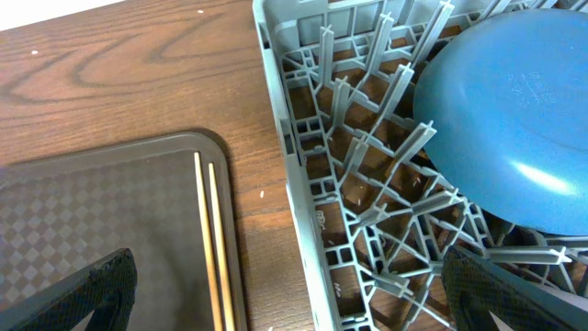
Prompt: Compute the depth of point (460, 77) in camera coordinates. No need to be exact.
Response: 0.23 m

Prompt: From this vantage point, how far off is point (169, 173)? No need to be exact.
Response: 0.32 m

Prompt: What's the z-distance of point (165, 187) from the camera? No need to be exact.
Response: 0.32 m

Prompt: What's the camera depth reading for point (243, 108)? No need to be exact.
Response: 0.34 m

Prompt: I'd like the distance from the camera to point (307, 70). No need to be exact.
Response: 0.33 m

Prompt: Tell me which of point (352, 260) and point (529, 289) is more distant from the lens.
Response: point (352, 260)

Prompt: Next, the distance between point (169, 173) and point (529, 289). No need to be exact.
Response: 0.32 m

